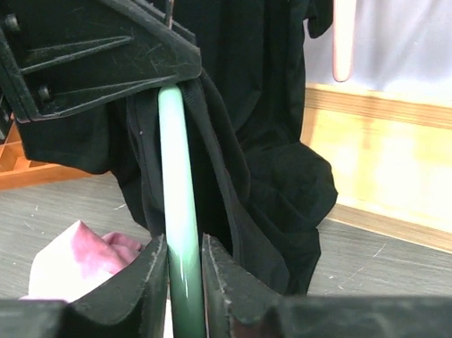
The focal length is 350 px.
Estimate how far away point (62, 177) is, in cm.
71.9
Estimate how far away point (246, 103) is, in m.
0.51
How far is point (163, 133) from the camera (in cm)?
16.0
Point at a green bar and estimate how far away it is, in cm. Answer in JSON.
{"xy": [188, 303], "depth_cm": 11.6}
